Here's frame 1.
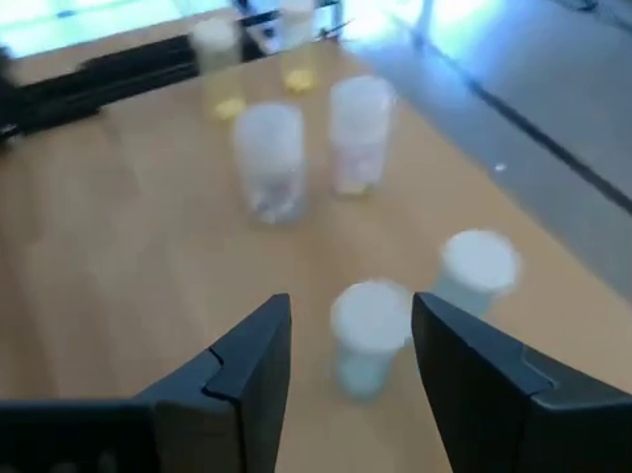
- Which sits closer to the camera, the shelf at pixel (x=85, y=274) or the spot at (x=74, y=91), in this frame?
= shelf at pixel (x=85, y=274)
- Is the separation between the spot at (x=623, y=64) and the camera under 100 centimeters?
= No
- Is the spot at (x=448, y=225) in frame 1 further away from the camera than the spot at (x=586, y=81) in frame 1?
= No
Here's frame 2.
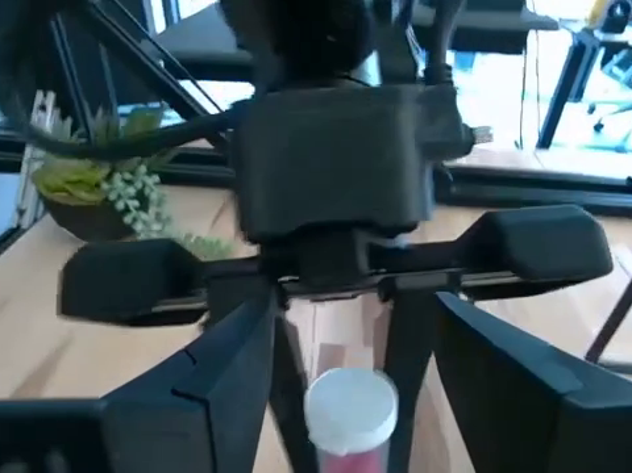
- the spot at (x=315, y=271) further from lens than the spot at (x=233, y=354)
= Yes
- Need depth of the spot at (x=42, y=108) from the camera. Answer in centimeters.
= 46.8
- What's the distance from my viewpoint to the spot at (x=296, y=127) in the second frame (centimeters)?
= 12.0
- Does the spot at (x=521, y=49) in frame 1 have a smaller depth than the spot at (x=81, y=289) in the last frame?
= No
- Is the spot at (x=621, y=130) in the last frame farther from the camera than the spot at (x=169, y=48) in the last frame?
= Yes
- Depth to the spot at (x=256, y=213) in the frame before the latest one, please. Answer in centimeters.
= 24.3
